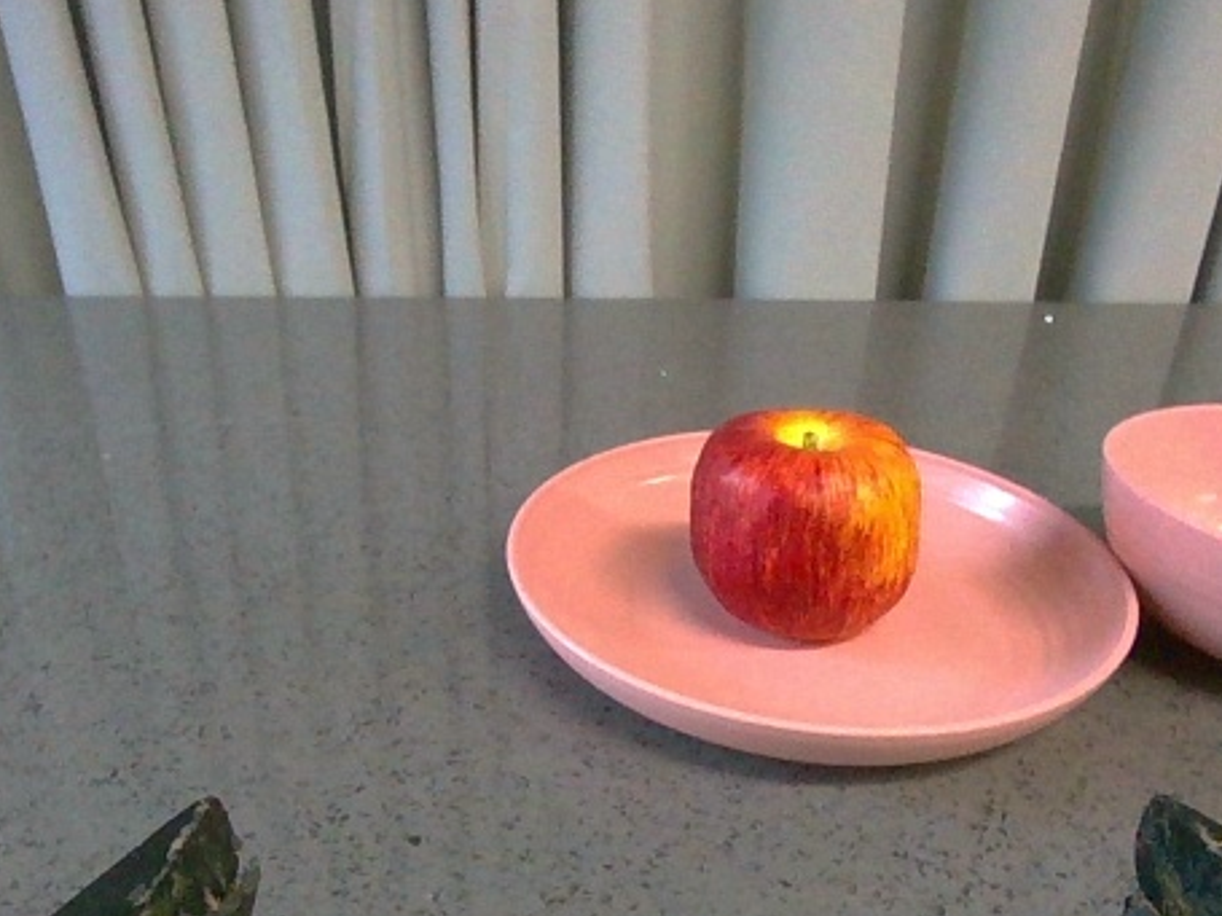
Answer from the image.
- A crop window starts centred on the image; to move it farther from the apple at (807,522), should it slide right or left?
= left
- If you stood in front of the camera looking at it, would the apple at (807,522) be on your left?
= yes
